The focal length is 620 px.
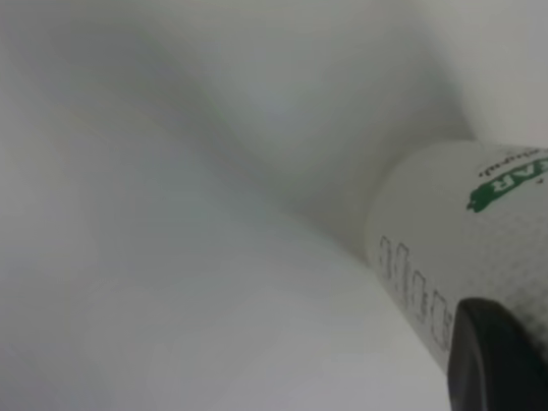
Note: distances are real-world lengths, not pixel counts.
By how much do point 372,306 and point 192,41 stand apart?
0.13m

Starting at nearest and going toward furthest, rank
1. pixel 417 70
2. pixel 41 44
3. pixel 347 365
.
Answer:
pixel 41 44
pixel 417 70
pixel 347 365

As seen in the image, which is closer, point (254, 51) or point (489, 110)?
point (254, 51)

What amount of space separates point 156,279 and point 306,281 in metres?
0.06

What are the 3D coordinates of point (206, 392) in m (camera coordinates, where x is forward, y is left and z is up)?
(0.252, 0.027, -0.075)

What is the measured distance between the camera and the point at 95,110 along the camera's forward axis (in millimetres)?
218

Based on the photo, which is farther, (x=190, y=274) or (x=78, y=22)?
(x=190, y=274)

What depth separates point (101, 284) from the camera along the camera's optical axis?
9.17 inches

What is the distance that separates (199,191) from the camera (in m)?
0.23

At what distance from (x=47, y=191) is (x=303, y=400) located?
0.434 ft

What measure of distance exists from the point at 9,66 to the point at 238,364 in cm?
14.0

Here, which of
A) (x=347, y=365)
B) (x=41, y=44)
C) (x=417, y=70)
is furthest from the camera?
(x=347, y=365)

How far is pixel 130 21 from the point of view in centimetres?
21.3

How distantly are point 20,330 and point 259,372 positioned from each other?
9.3cm

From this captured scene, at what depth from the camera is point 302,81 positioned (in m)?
0.23

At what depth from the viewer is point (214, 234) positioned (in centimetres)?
23.7

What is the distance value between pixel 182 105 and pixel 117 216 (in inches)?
1.85

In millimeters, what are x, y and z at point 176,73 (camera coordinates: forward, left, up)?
(221, 34, 47)

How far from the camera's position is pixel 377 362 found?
26.4cm

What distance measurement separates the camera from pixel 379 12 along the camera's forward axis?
229mm

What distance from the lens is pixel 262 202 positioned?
0.24 metres

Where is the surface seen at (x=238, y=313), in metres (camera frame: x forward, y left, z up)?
(0.247, 0.014, -0.043)

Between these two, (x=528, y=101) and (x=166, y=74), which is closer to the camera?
(x=166, y=74)
